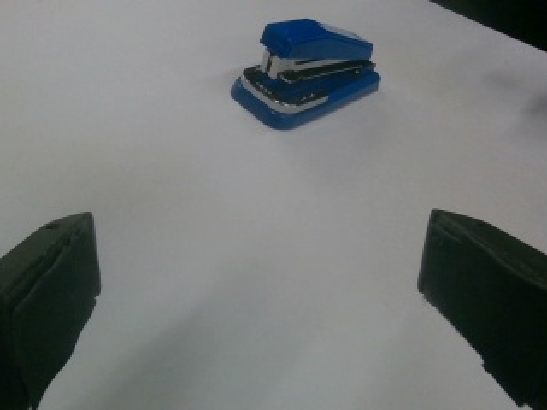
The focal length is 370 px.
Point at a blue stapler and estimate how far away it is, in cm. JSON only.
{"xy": [313, 74], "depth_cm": 26.1}
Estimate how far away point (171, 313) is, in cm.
15.3
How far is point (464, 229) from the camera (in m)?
0.079
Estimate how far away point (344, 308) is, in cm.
16.8
